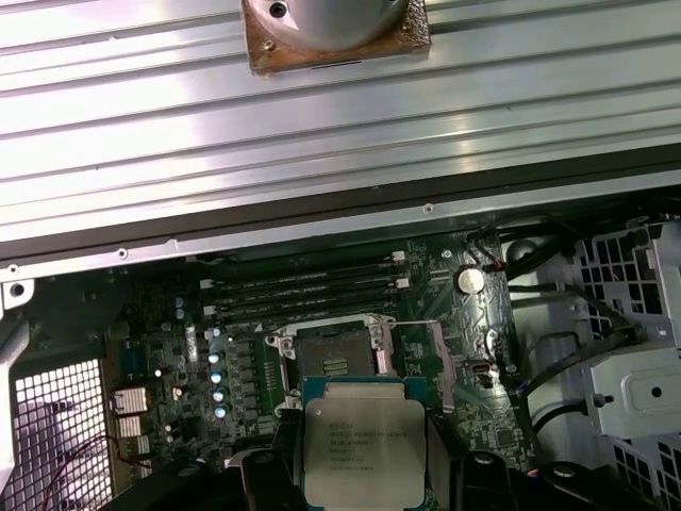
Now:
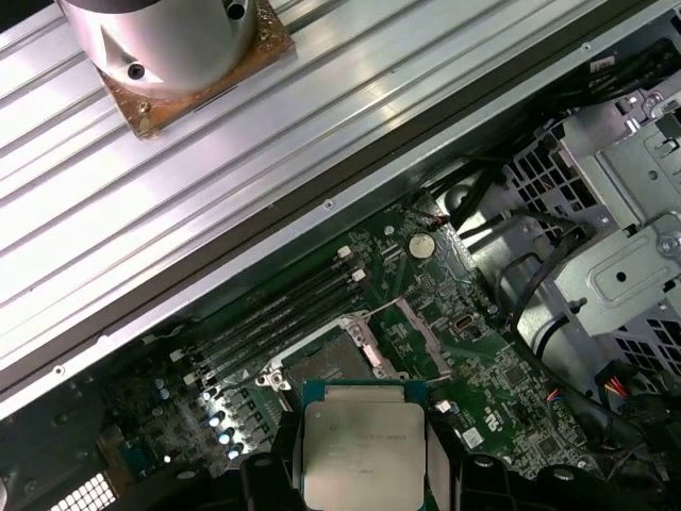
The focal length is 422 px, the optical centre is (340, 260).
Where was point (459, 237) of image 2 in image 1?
[508, 288]
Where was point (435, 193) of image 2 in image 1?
[503, 238]
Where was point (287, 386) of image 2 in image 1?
[292, 356]
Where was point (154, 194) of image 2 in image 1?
[244, 128]
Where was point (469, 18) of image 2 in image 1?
[604, 89]
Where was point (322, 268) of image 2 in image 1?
[370, 262]
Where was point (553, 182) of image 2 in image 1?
[624, 276]
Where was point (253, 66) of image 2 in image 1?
[384, 50]
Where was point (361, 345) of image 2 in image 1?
[376, 348]
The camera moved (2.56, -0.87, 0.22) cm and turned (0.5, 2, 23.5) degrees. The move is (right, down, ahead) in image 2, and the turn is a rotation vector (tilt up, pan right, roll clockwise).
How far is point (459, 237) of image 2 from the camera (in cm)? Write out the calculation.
Match in image 1: (508, 288)
Lens distortion: small
Corrected for the turn = (508, 288) rotated by (-0.5, -2, -23.5) degrees = (490, 226)
Shift in x = 490 - 459 = 31 px
Pixels from centre = 490 - 340 = 150 px
Depth = (focal length * move right - pixels from centre * move ahead) / shift = (422 * 2.56 - 150 * 0.22) / 31 = (1080.32 - 33) / 31 = 1047.32 / 31 = 33.8 cm
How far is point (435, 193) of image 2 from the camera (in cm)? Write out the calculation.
Match in image 1: (503, 238)
Lens distortion: small
Corrected for the turn = (503, 238) rotated by (-0.5, -2, -23.5) degrees = (465, 182)
Shift in x = 465 - 435 = 30 px
Pixels from centre = 465 - 340 = 125 px
Depth = (focal length * move right - pixels from centre * move ahead) / shift = (422 * 2.56 - 125 * 0.22) / 30 = (1080.32 - 27.5) / 30 = 1052.82 / 30 = 35.1 cm
